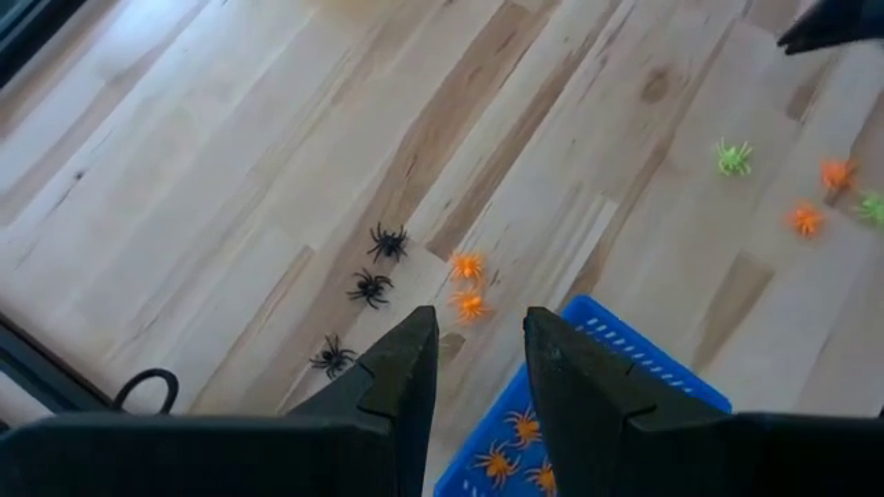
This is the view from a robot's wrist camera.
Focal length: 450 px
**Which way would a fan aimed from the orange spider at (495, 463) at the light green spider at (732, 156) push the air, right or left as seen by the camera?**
right

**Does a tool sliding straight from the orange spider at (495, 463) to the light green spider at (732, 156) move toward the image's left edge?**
no

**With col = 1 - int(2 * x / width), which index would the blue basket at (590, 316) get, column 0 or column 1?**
column 0

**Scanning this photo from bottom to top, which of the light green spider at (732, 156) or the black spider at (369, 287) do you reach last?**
the light green spider

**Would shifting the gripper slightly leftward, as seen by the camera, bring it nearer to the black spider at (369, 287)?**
yes

